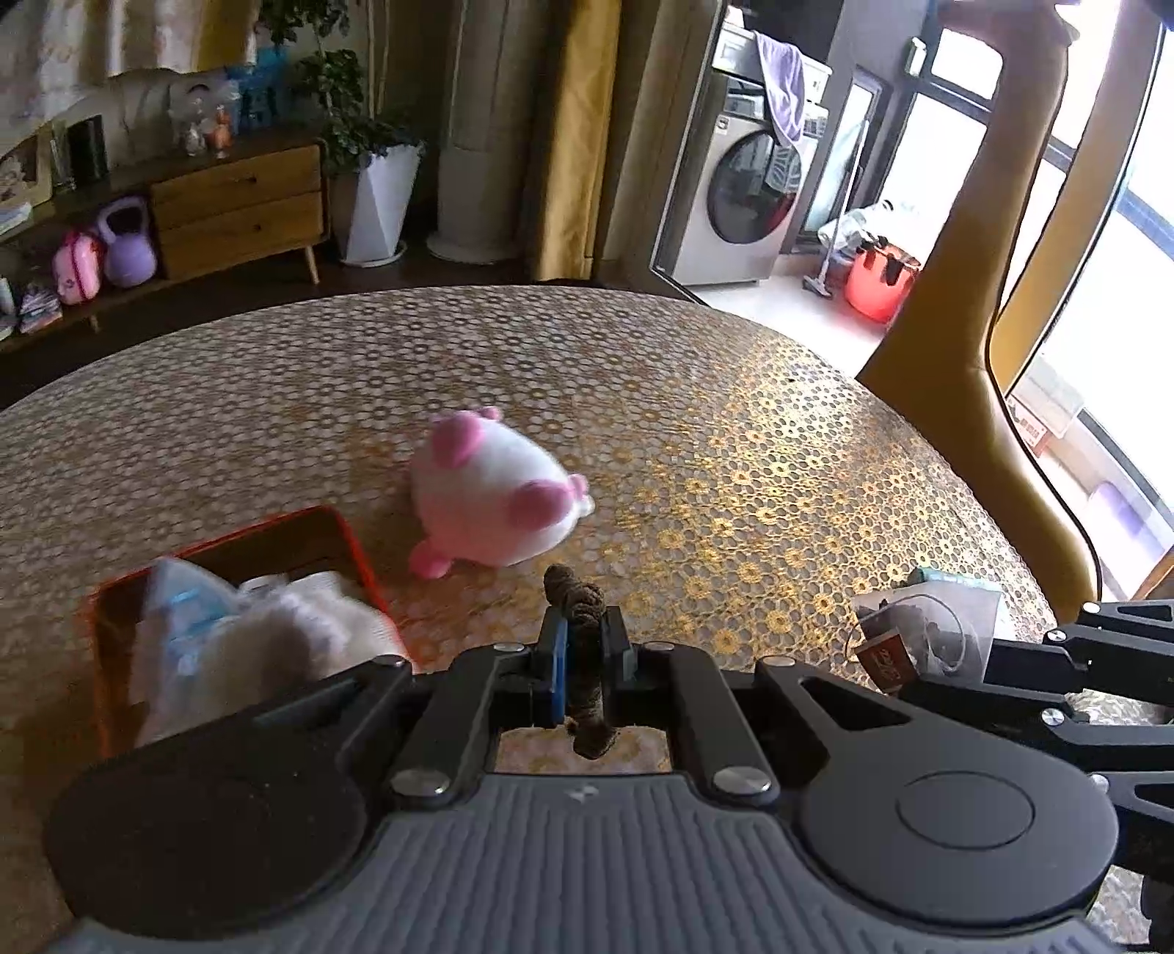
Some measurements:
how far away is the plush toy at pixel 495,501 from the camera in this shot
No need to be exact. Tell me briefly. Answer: Its depth is about 326 millimeters.
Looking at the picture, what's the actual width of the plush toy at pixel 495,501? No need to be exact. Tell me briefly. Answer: My estimate is 102 millimeters.
